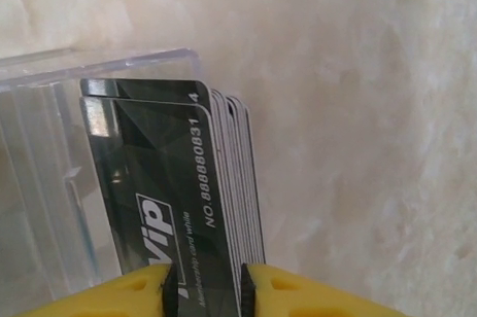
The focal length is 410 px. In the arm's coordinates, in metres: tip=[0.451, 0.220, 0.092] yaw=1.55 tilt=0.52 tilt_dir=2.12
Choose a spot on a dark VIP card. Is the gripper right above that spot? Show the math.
Dark VIP card: at (167, 188)
Going straight down, the gripper lands at: (199, 271)
Error right in the image ~ -0.005 m
Error up in the image ~ 0.019 m
Image right, in the arm's axes = (cos(yaw), sin(yaw)) = (cos(1.55), sin(1.55)) = (0.021, 1.000)
Image up, in the arm's axes = (-sin(yaw), cos(yaw)) = (-1.000, 0.021)
Move = error right * image right + error up * image up = -0.005 * (0.021, 1.000) + 0.019 * (-1.000, 0.021) = (-0.019, -0.005) m
Goal = tip + move = (0.451, 0.220) + (-0.019, -0.005) = (0.432, 0.215) m
Distance to move = sqrt((-0.019)**2 + (-0.005)**2) = 0.01965 m
Lined up (within 0.02 m)? 0.01965 < 0.02, so yes
